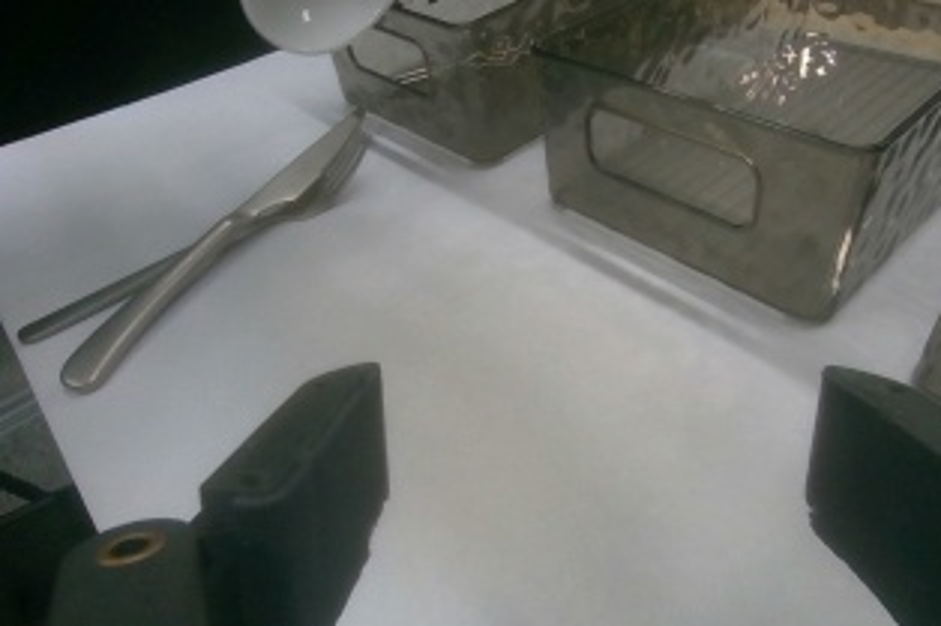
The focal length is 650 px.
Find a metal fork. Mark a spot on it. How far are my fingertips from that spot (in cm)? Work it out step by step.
Where the fingertips would meet: at (590, 397), depth ≈ 11.2 cm
Metal fork: at (298, 190), depth ≈ 34.4 cm
Ahead = object depth - fingertip depth = 34.4 - 11.2 = 23.2 cm
Right of the fingertips ≈ -13.6 cm
Down from the fingertips ≈ -9.6 cm
Distance = √(ahead² + right² + down²) = √(23.2² + (-13.6)² + (-9.6)²) = 28.6 cm
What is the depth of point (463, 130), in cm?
35.2
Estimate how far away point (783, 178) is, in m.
0.22
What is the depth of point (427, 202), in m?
0.34
